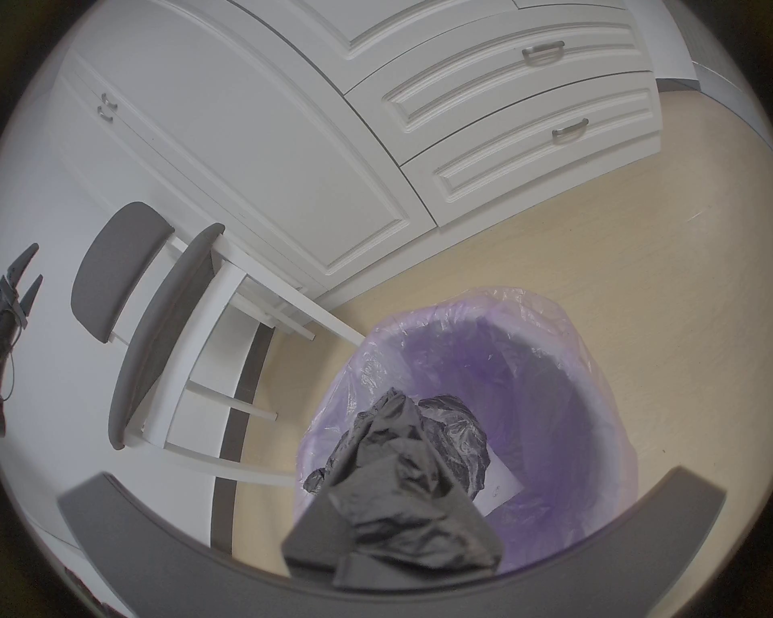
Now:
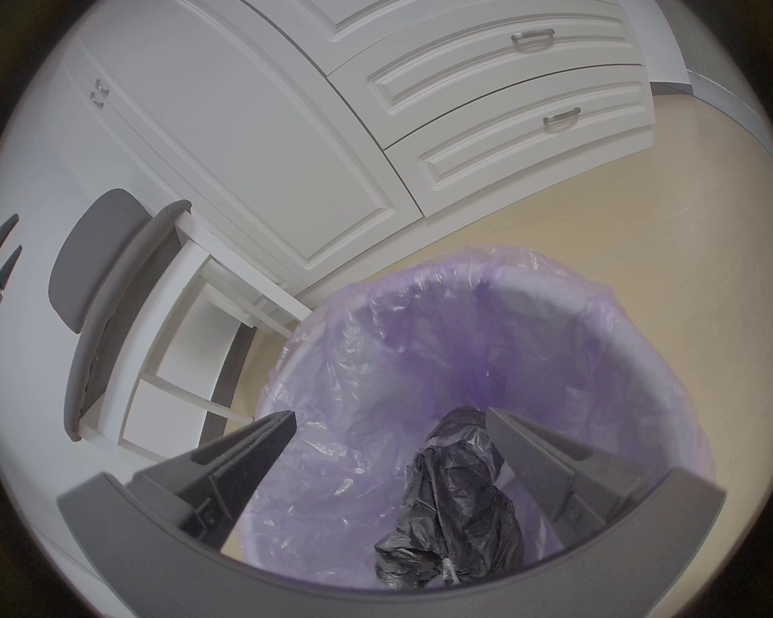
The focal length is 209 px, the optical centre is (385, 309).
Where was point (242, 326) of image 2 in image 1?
[261, 326]
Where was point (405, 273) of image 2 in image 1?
[432, 311]
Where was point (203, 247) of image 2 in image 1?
[240, 267]
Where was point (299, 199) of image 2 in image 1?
[320, 212]
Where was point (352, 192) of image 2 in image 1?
[370, 205]
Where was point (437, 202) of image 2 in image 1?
[450, 212]
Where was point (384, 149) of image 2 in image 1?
[400, 165]
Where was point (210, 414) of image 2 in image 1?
[234, 410]
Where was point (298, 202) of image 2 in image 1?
[318, 215]
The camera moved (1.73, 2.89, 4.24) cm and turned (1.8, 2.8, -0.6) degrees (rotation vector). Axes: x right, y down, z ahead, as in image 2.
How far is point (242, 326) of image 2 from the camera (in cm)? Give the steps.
Same point in image 1: (261, 326)
Lens distortion: too large to triangulate
Estimated depth ~ 94.0 cm
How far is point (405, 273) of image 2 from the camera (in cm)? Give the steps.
Same point in image 1: (432, 311)
Lens distortion: small
Without the rotation = (432, 311) rotated by (-1.8, -2.8, 0.6) degrees = (421, 318)
Shift in y = 318 - 273 = 45 px
Pixels from centre = 318 - 309 = 9 px
Depth = (focal length * move down - pixels from centre * move ahead) / shift = (209 * 2.89 - 9 * 4.24) / 45 = (604.01 - 38.16) / 45 = 565.85 / 45 = 12.6 cm
